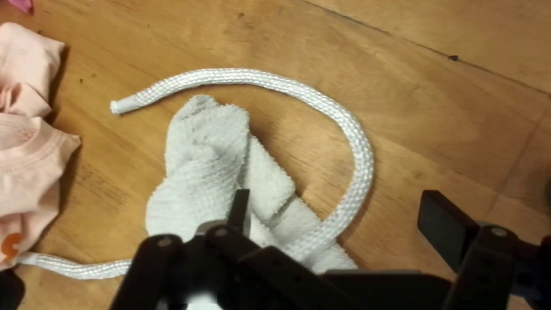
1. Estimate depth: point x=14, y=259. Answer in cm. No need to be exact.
Roughly 32 cm
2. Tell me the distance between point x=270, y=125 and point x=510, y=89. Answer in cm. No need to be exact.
Roughly 18 cm
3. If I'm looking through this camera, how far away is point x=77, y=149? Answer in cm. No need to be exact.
Roughly 33 cm
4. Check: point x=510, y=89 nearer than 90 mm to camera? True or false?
False
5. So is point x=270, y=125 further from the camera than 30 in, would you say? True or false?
False
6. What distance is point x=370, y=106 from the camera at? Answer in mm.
Roughly 247 mm
